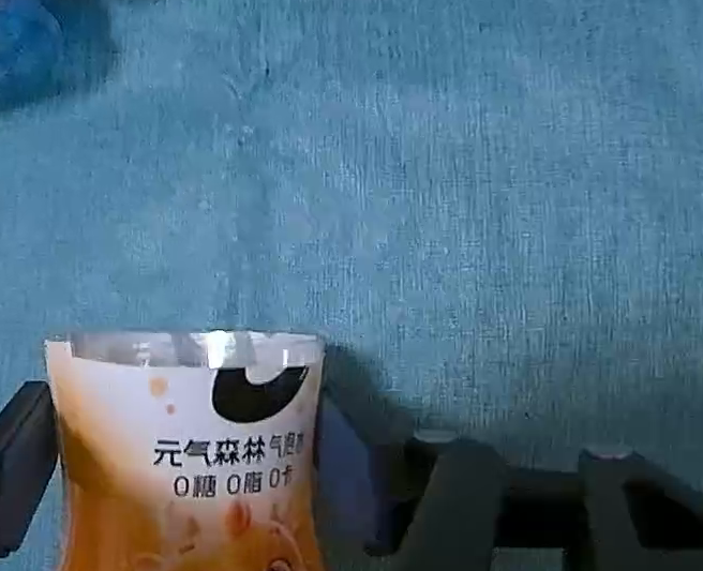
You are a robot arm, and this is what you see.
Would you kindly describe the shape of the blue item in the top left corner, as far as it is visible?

Rounded, partly out of view.

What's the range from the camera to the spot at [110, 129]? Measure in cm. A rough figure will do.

20 cm

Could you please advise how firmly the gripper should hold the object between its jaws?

Gently, to avoid crushing it.

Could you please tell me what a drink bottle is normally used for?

It is normally used to hold and carry a beverage.

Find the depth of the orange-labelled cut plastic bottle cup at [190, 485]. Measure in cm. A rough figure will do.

12 cm

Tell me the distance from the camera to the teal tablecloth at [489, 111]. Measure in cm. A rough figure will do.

19 cm

